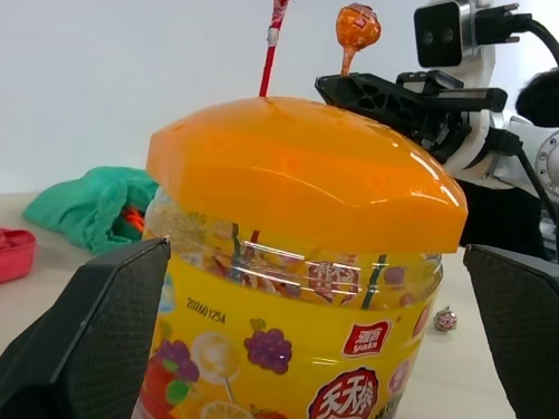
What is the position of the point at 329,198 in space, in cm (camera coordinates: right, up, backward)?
(1.5, 0.3, -12.8)

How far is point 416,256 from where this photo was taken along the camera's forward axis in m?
0.146

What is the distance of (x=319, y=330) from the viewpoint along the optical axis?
0.468ft

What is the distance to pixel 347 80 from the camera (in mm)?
252

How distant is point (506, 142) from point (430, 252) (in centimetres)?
18.6

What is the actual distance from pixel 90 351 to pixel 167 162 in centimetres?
9.1

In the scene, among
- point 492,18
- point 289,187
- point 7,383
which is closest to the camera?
point 7,383

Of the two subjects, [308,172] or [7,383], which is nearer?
[7,383]

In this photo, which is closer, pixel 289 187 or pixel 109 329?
pixel 109 329

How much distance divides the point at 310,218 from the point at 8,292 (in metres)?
0.372

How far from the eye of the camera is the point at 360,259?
0.137 meters

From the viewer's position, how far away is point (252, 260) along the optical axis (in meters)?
0.139

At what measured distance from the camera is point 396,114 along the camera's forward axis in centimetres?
26.1

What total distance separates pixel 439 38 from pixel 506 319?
24.2 centimetres

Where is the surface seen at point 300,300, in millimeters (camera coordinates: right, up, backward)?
(7, -29, -139)

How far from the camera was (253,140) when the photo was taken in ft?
0.451

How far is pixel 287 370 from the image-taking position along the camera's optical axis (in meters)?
0.146

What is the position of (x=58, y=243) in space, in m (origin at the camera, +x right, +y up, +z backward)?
(-0.259, -0.040, -0.516)

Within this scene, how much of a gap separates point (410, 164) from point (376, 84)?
4.61 inches

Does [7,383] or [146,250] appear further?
[146,250]

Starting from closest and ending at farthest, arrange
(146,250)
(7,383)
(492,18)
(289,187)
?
(7,383)
(146,250)
(289,187)
(492,18)

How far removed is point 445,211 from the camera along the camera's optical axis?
147 millimetres
